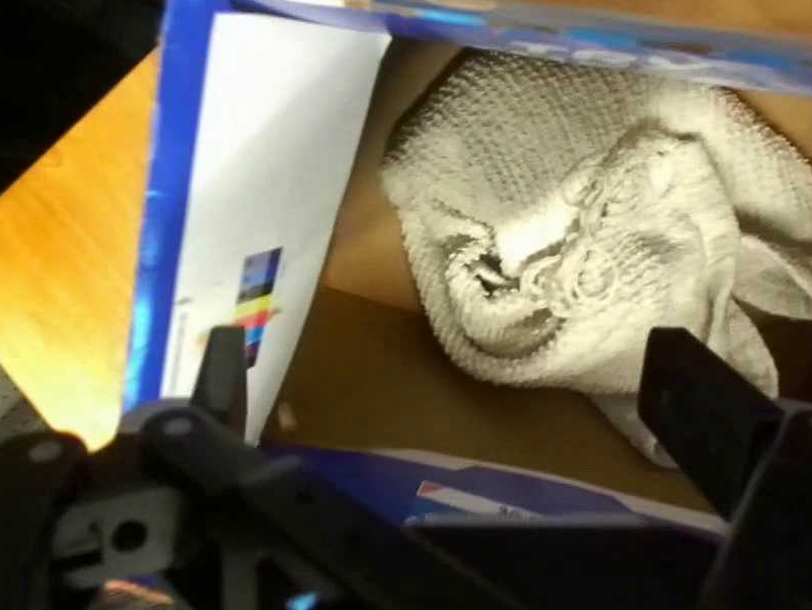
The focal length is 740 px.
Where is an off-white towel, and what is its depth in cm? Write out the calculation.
Pixel: (615, 212)
Opposite edges: (394, 137), (776, 315)
Size in the image = √((776 − 394)² + (315 − 137)²) = 421 px
True size ≈ 19.4 cm
Depth = focal length × true size ÷ size in the image = 740 × 19.4 ÷ 421 = 34.1 cm
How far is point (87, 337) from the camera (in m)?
0.461
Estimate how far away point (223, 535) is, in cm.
9.5
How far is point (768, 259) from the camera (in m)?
0.331
